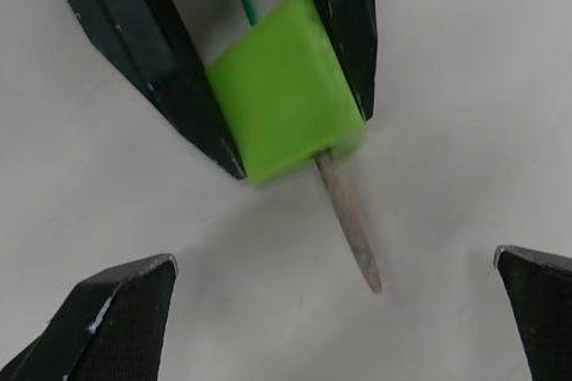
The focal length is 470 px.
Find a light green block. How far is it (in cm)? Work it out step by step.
Location: (281, 88)
Opposite edges: (254, 26), (309, 158)
Size in pixels = sqrt((309 - 254)^2 + (158 - 26)^2) = 143 px
Real size ≈ 2.9 cm
Depth = focal length * real size / size in pixels = 470 * 2.9 / 143 = 9.5 cm
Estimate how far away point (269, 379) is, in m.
0.113
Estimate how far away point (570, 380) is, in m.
0.076
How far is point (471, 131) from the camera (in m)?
0.117
